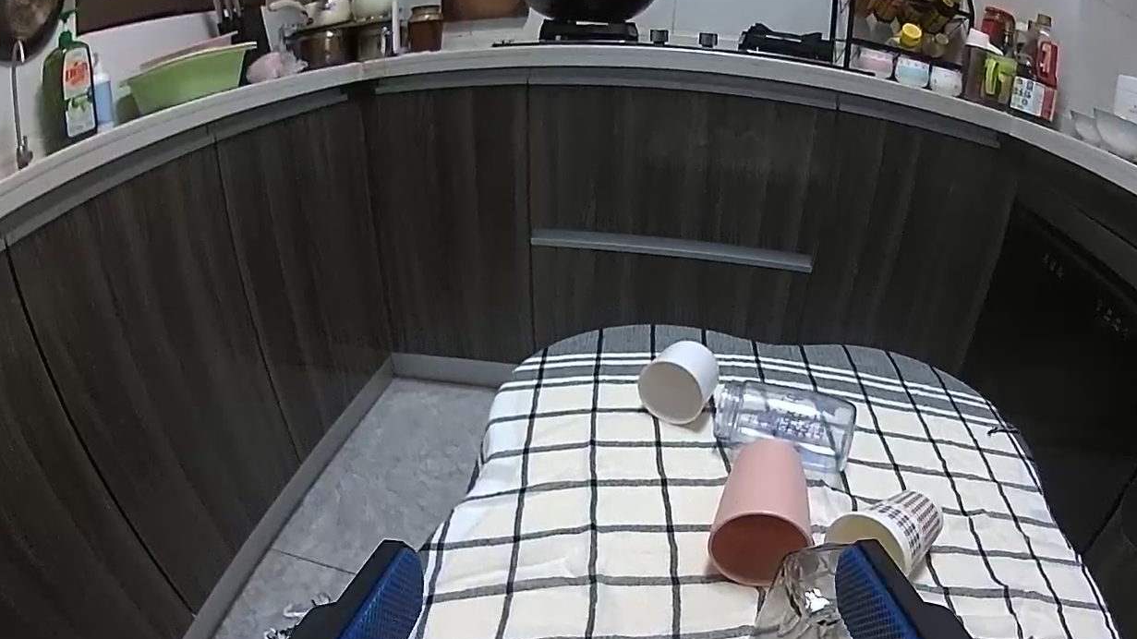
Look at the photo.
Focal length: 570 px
Operator: Looking at the gripper camera image, is the white cup at (679, 384) wider than 0.2 m?
Robot: No.
Operator: Relative to the pink cup at (761, 522), where is the white cup at (679, 384) along the camera's left/right, up/down and forward/back axes?
Robot: 0.044 m to the left, then 0.097 m up, then 0.158 m forward.
